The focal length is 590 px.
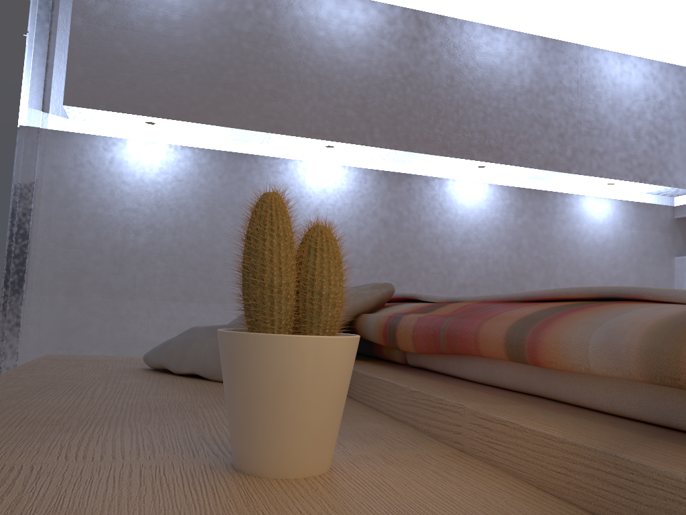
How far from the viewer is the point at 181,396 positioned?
1010 millimetres

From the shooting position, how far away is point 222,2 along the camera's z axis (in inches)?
121

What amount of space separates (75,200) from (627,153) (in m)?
3.26

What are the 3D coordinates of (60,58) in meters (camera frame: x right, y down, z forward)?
(-1.44, -1.01, 3.02)

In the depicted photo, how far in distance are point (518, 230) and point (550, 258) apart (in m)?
0.29

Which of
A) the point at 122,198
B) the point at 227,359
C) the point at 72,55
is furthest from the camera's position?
the point at 122,198

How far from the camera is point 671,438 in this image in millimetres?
545

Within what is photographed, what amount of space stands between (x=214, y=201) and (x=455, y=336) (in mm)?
2487

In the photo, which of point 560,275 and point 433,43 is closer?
point 433,43

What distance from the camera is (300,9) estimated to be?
3.19 metres

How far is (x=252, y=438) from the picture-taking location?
55 centimetres

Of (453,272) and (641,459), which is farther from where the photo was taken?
(453,272)

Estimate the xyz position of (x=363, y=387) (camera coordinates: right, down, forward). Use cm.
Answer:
(4, 23, 103)

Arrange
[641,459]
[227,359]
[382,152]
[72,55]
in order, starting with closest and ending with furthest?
[641,459]
[227,359]
[72,55]
[382,152]

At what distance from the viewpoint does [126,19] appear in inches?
115

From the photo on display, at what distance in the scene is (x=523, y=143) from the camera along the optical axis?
354 centimetres

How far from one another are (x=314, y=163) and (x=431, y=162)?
70 cm

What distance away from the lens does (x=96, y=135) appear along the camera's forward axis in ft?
9.98

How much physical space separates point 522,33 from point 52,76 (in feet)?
8.74

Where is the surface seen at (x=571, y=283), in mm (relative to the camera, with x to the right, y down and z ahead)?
(1470, 166, 3829)

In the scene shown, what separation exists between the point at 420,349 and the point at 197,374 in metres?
0.51

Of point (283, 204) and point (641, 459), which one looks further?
point (283, 204)

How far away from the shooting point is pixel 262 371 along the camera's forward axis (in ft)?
1.76
